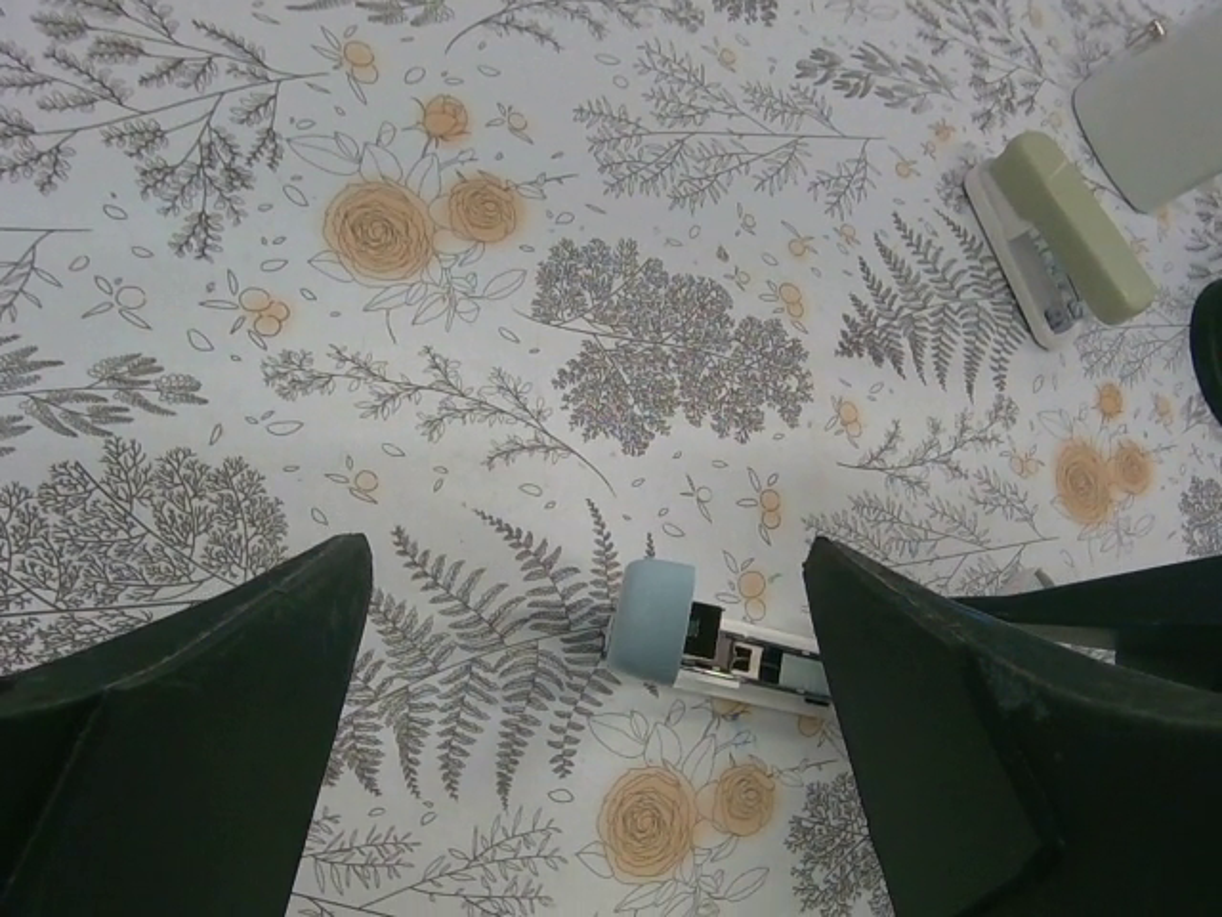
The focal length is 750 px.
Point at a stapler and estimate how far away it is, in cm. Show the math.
Location: (1066, 258)
Opposite edges: (993, 159), (1100, 319)
Apparent span = √((1100 − 993)² + (319 − 159)²) = 192 px
Actual span ≈ 9.5 cm
Distance = focal length × actual span ÷ apparent span = 750 × 9.5 ÷ 192 = 37.1 cm
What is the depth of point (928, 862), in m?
0.097
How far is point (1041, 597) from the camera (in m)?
0.234
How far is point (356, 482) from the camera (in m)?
0.255
